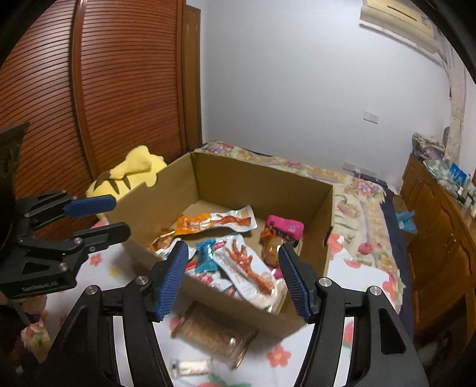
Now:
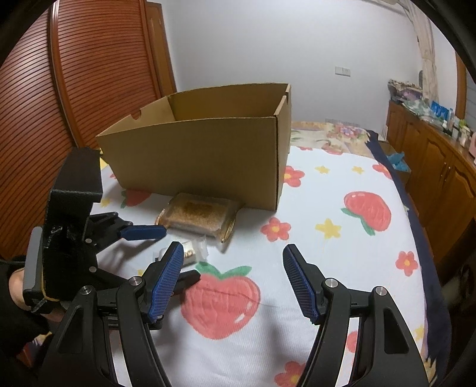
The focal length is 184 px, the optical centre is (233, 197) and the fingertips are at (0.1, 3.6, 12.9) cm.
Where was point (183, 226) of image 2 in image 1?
[199, 343]
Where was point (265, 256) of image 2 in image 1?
[265, 377]
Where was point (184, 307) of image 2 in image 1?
out of view
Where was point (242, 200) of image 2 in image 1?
[256, 329]
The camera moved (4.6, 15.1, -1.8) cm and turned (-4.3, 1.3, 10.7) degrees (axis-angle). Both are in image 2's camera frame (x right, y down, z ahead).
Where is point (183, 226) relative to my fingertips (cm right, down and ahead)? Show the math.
In image 1: (199, 343)
Lens distortion: too large to triangulate
Depth by eye ~ 21.2 cm
Right of the camera ~ -6.0 cm
Down from the camera ~ 3.5 cm
From the fingertips = (right, down, depth) - fingertips = (-6.0, 3.5, 21.2) - (0.1, 3.6, 12.9) = (-6.1, -0.1, 8.3) cm
Between the fingers? no
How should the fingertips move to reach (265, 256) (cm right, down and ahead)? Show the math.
In image 1: (265, 377)
Lens distortion: too large to triangulate
Depth by eye ~ 18.4 cm
Right of the camera ~ 3.4 cm
Down from the camera ~ 6.2 cm
From the fingertips = (right, down, depth) - fingertips = (3.4, 6.2, 18.4) - (0.1, 3.6, 12.9) = (3.3, 2.6, 5.5) cm
Between the fingers? no
